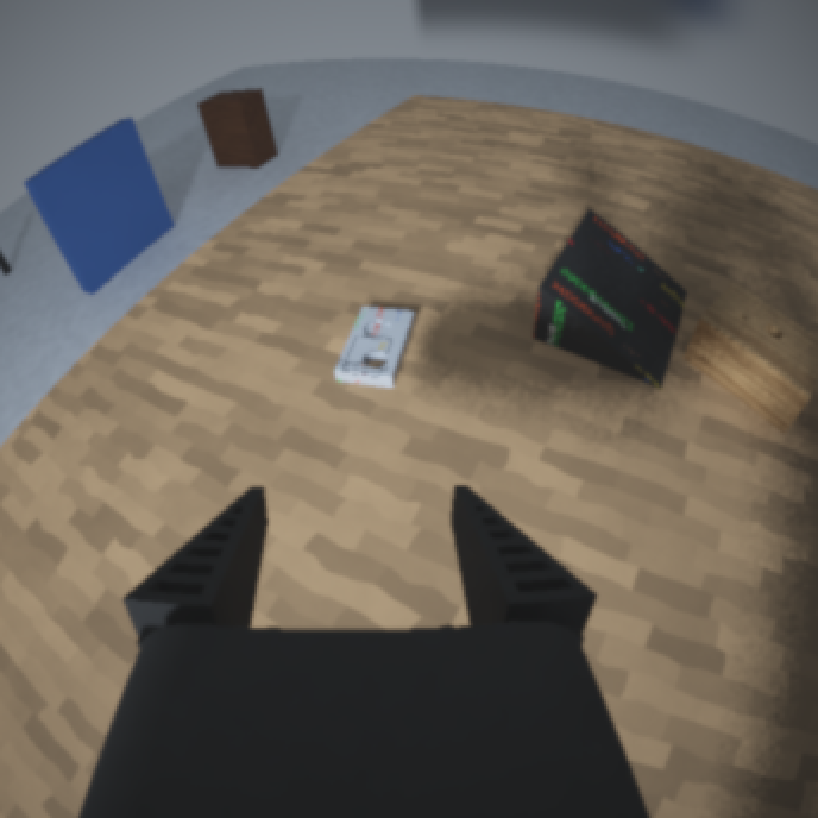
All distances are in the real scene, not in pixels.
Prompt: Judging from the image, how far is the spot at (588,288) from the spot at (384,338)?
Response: 6 in

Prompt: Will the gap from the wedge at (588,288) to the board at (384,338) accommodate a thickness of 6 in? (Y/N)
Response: N

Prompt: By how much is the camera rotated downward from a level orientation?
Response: 51 degrees

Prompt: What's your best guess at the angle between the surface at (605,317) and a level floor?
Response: 25 degrees

